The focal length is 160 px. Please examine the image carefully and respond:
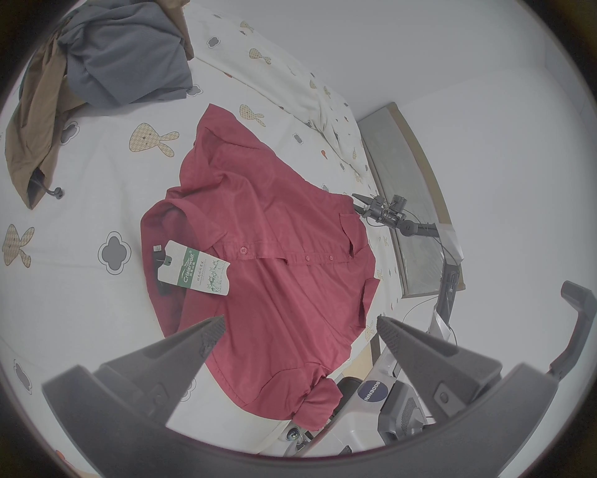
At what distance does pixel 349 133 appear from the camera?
0.756 m

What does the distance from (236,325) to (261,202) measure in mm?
210

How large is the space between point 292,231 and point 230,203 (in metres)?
0.139

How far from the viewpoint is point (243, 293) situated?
0.734ft

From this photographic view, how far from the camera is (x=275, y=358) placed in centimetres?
23.3

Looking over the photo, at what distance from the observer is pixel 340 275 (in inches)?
16.73

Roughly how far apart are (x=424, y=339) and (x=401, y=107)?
1755mm

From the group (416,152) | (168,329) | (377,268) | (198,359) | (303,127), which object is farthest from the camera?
(416,152)

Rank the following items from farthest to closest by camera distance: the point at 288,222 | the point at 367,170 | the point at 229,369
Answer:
the point at 367,170 > the point at 288,222 > the point at 229,369

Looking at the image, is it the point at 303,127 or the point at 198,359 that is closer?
the point at 198,359

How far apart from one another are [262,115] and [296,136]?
0.444 feet

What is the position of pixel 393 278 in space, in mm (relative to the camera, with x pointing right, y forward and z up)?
(552, 844, -224)

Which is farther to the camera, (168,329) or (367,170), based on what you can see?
(367,170)

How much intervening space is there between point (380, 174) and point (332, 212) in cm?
91.0

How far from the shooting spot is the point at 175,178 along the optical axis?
199 mm

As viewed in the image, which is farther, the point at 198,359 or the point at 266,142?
the point at 266,142

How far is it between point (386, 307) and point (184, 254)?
0.811 metres

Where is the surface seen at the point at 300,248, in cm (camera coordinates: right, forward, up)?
(0.4, 34.3, -2.0)

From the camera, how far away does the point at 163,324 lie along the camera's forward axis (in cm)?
14.2

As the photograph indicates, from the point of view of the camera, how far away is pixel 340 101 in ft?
2.787

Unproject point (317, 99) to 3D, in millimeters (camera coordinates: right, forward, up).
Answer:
(69, 485, 524)

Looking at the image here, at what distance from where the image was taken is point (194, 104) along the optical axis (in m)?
0.236

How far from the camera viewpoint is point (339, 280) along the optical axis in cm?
41.4
